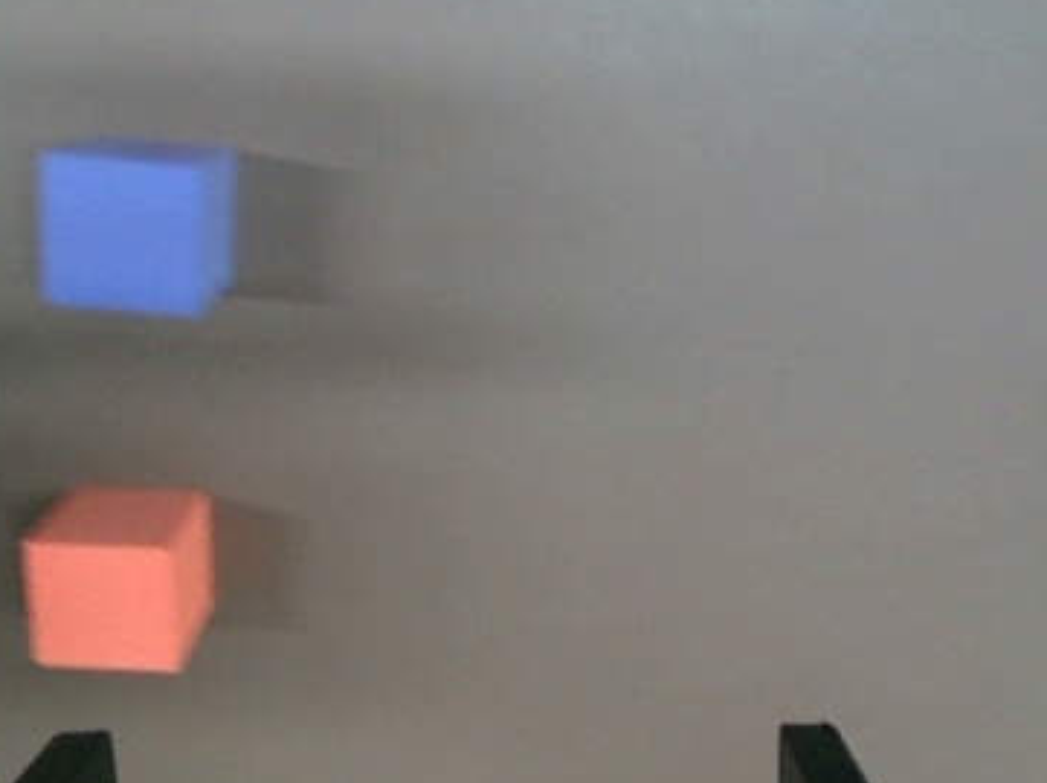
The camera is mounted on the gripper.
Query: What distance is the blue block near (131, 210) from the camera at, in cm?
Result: 43.2 cm
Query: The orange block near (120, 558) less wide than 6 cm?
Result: No
